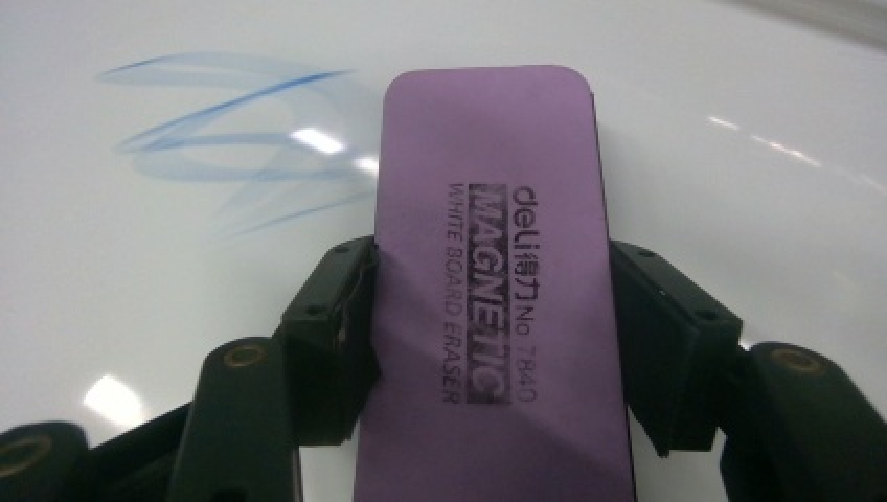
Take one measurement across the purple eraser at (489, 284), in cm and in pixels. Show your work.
Real size ≈ 4.4 cm
Endpoints: (377, 284), (609, 284)
Size in pixels = 609 - 377 = 232 px
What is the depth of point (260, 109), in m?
0.145
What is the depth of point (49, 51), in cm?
15.7
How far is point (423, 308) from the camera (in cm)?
8.6
